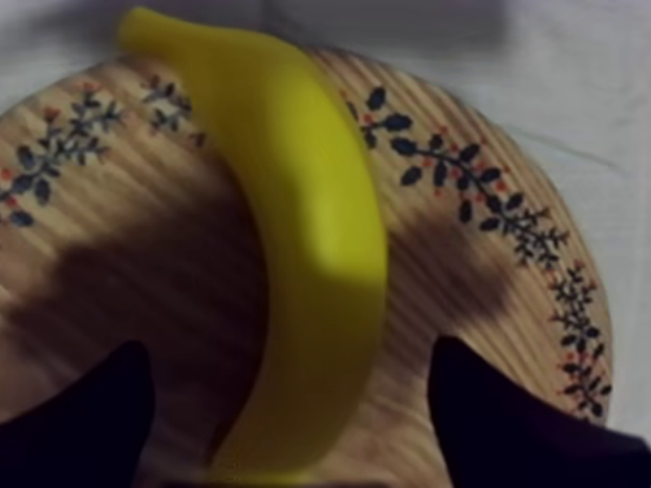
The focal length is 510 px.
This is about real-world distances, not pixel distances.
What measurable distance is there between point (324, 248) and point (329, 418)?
49 mm

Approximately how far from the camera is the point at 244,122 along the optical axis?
11.5 centimetres

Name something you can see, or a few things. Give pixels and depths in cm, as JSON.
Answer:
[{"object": "banana", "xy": [302, 234], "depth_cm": 11.7}]

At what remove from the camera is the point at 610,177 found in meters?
0.177

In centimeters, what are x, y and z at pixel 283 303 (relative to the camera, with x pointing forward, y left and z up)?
(12.6, 1.0, -1.5)

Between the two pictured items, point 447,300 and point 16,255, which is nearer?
point 16,255

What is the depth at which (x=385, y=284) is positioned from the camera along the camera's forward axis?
0.126 metres

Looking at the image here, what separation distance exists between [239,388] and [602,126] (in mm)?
165

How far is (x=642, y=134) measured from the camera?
0.178 meters

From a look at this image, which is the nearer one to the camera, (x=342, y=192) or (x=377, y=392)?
(x=342, y=192)

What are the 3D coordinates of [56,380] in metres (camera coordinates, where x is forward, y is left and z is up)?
(0.140, 0.085, -0.044)

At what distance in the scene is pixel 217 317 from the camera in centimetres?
15.0

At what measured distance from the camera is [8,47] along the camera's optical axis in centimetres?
12.0

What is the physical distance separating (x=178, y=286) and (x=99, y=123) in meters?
0.053

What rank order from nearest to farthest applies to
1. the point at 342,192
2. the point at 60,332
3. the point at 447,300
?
the point at 342,192, the point at 60,332, the point at 447,300

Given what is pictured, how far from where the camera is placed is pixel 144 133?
0.430ft

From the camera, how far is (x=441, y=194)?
15.5cm

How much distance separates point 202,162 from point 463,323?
101mm
